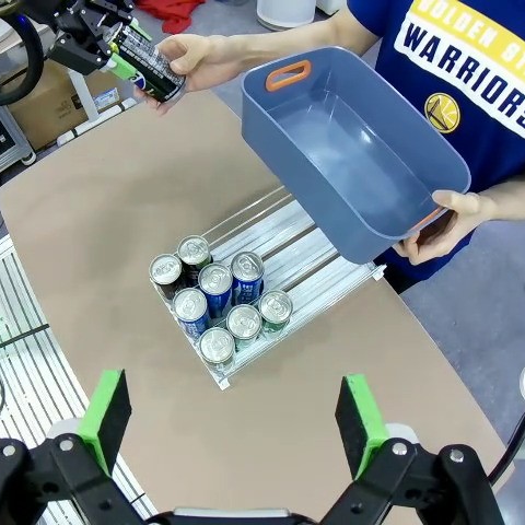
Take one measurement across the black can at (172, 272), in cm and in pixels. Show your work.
Physical size ≈ 5.2 cm
Edge pixels: (155, 285), (182, 266)
Size in pixels = √((182 − 155)² + (285 − 266)²) = 33 px
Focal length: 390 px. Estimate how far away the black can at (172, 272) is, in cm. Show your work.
Depth = focal length × physical size / size in pixels = 390 × 5.2 / 33 = 61.5 cm
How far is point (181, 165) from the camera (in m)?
0.844
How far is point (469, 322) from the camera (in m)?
1.625
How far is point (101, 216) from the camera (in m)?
0.804
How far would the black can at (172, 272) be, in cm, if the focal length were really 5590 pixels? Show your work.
Depth = focal length × physical size / size in pixels = 5590 × 5.2 / 33 = 880.8 cm
